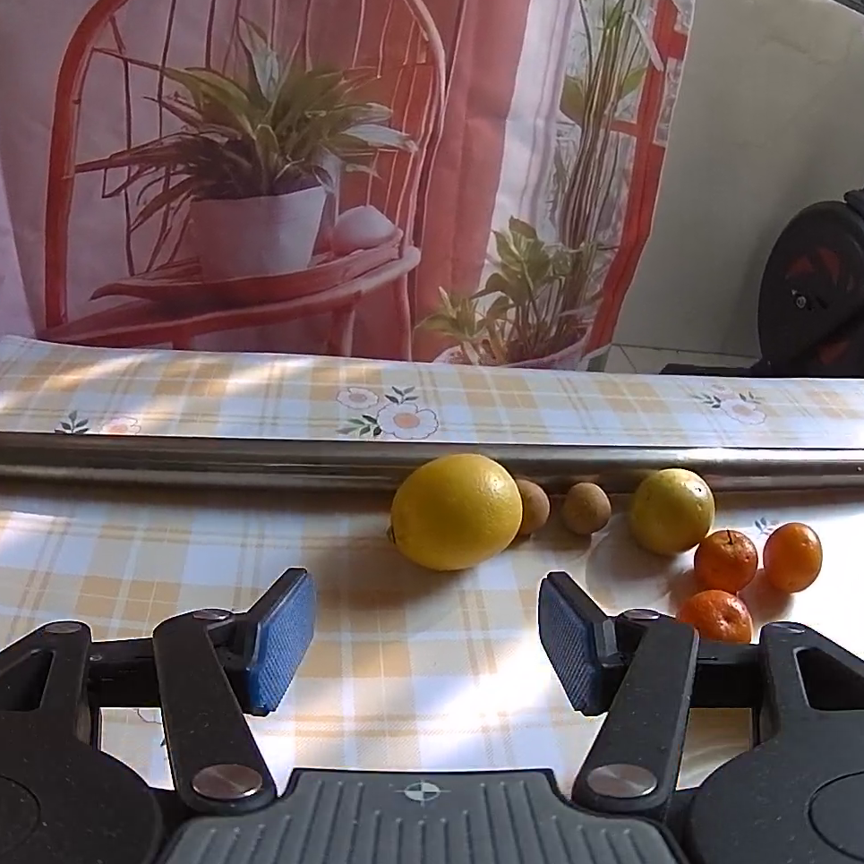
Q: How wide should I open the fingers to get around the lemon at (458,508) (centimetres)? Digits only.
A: 6.2
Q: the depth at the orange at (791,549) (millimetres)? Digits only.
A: 317
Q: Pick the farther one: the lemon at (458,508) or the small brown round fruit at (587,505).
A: small brown round fruit
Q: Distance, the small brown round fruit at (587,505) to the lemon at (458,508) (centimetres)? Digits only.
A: 8.5
